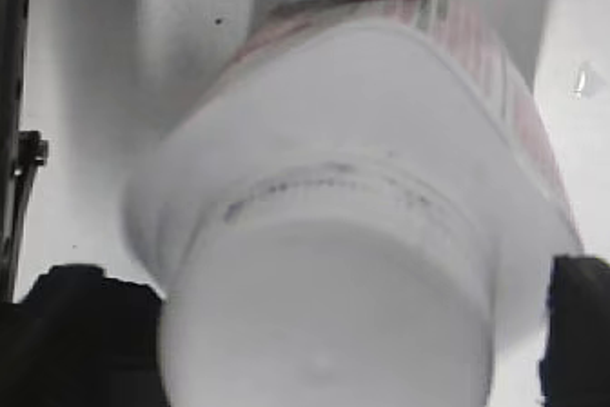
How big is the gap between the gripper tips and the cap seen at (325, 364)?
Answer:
~16 millimetres.
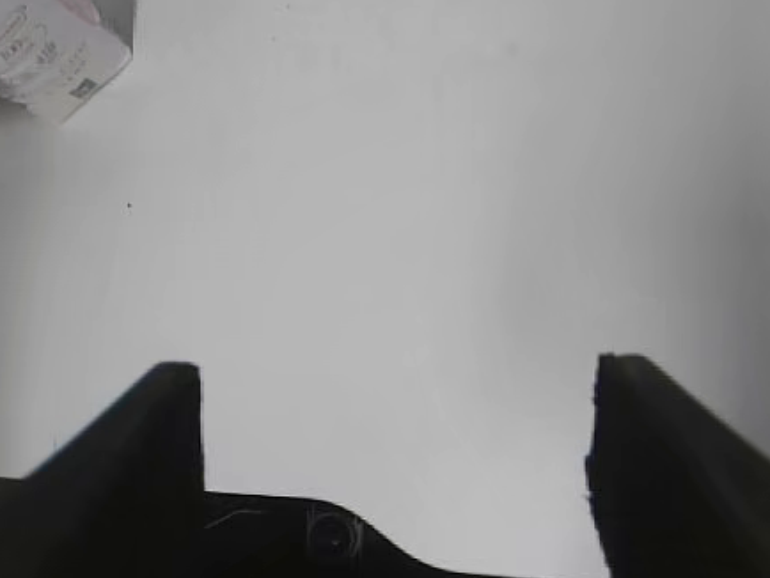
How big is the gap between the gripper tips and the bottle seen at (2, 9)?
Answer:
~285 millimetres.
